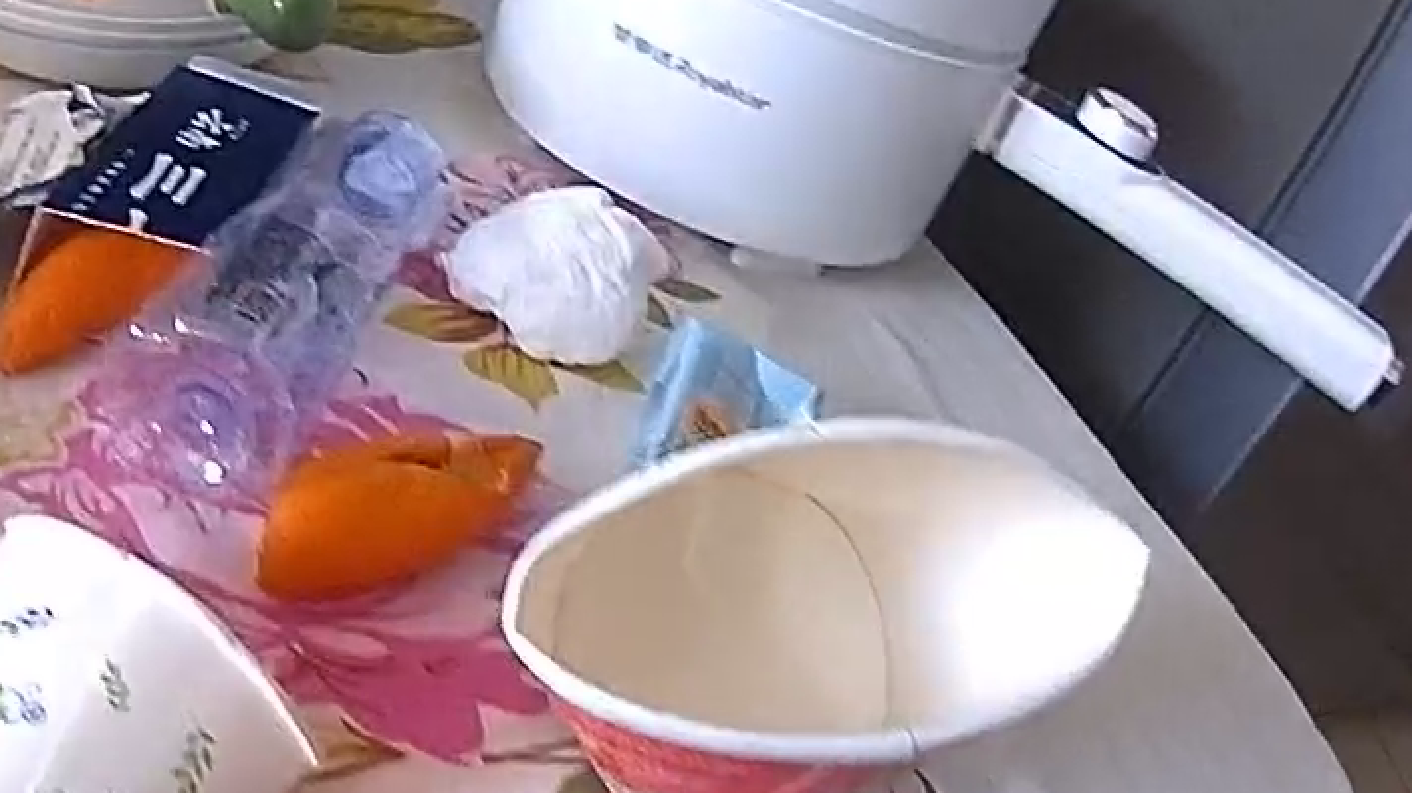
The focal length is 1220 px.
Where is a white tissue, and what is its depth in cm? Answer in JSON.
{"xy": [568, 262], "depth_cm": 38.4}
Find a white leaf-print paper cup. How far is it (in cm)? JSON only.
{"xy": [82, 700], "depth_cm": 22.3}
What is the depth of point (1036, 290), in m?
0.673
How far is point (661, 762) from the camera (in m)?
0.235
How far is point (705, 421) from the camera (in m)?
0.351
